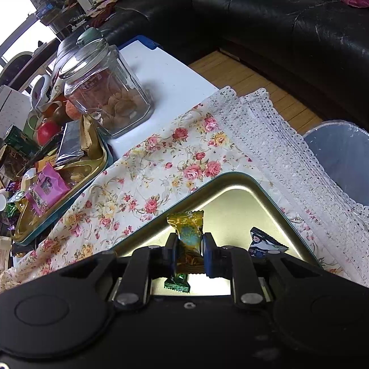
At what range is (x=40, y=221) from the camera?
0.339 m

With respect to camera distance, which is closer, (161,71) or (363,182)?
(363,182)

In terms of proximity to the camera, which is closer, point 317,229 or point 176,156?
point 317,229

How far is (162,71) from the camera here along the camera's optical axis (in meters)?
0.485

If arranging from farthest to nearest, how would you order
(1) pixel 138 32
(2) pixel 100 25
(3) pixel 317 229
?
(2) pixel 100 25 > (1) pixel 138 32 > (3) pixel 317 229

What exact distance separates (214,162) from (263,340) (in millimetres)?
285

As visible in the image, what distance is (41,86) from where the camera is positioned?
1.770 feet

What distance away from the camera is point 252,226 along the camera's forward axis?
0.833 ft

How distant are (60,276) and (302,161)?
0.987 feet

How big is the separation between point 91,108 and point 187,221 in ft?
1.072

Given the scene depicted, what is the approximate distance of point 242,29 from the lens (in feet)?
1.833

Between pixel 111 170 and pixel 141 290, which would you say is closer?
pixel 141 290

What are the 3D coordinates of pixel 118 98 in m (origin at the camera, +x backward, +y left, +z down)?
(-0.360, 0.123, -0.161)

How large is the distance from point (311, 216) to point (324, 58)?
39.7cm

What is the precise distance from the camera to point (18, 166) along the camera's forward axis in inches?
17.87

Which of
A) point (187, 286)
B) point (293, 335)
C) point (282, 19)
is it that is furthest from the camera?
point (282, 19)

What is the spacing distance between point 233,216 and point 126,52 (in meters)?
0.691

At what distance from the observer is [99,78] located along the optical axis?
30.9 cm

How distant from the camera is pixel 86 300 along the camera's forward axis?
51 millimetres

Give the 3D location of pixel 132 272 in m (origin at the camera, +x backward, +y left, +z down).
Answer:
(-0.072, 0.020, 0.033)

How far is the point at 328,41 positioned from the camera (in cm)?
30.5

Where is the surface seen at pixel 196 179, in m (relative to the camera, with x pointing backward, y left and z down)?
(-0.312, -0.017, -0.007)

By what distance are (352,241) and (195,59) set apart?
1.007m
